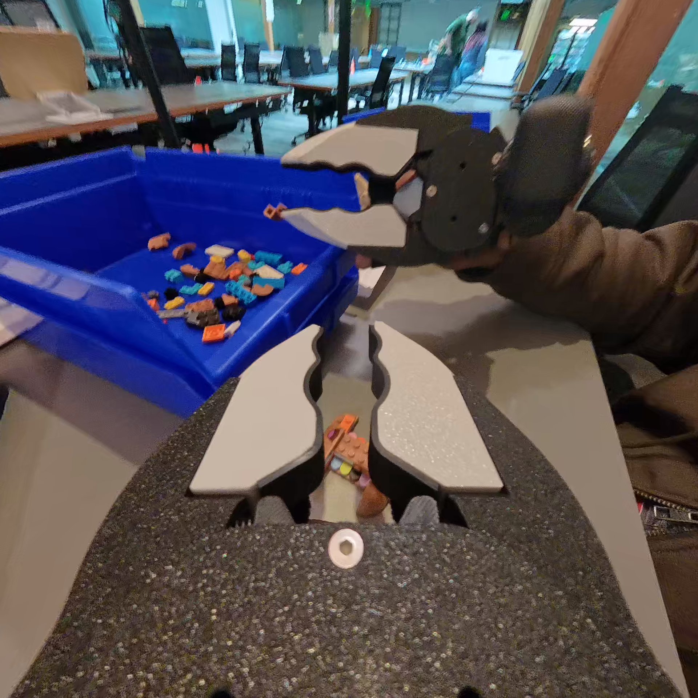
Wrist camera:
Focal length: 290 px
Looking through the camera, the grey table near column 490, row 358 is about 31 cm away.
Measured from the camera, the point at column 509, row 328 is 34 cm away.
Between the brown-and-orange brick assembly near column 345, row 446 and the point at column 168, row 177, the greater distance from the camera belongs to the point at column 168, row 177.
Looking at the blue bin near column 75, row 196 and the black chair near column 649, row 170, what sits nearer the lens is the blue bin.
